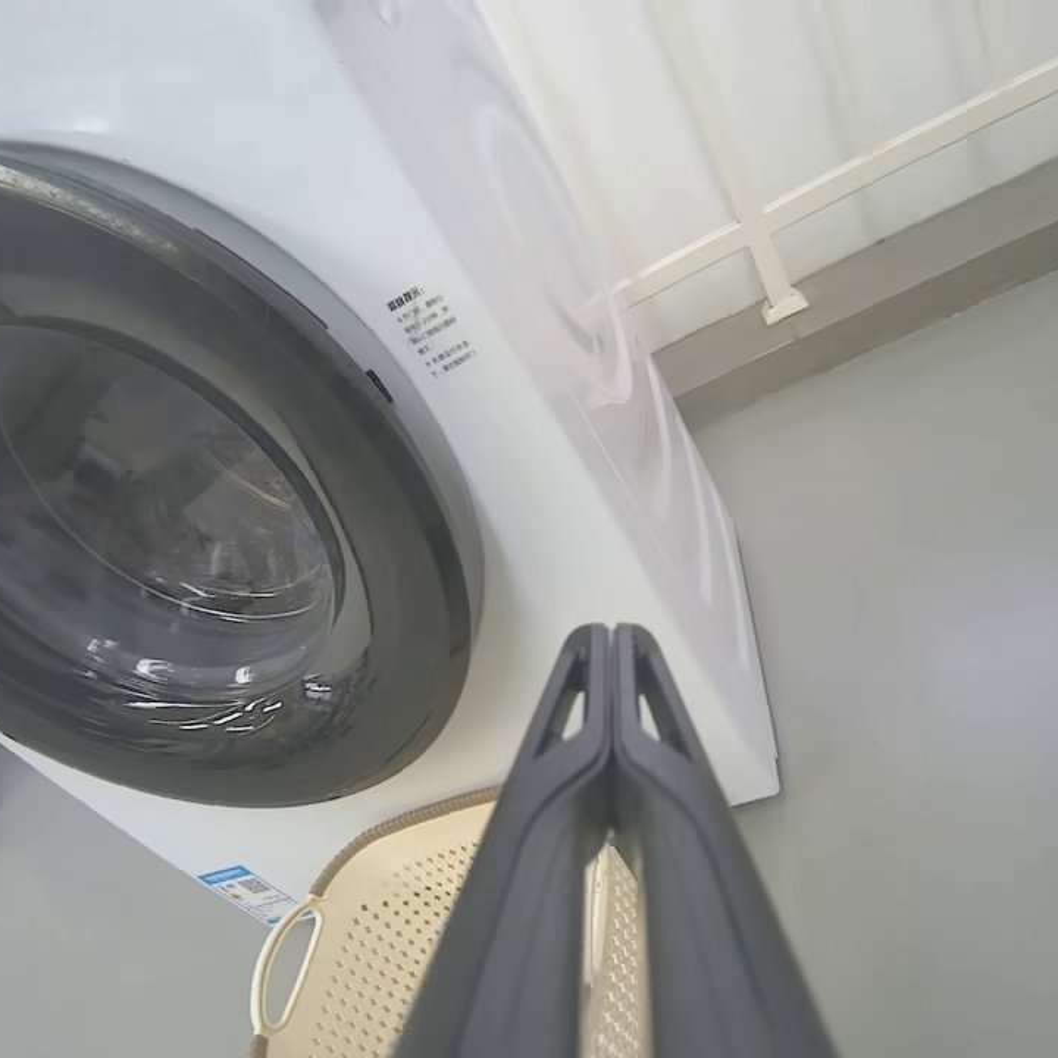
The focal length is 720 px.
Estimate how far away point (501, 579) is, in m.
0.46
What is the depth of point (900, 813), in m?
0.52
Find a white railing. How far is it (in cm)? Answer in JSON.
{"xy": [1019, 90], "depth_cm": 95.2}
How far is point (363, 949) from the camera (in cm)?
59.0
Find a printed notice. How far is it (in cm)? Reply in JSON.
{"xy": [423, 313], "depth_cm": 37.0}
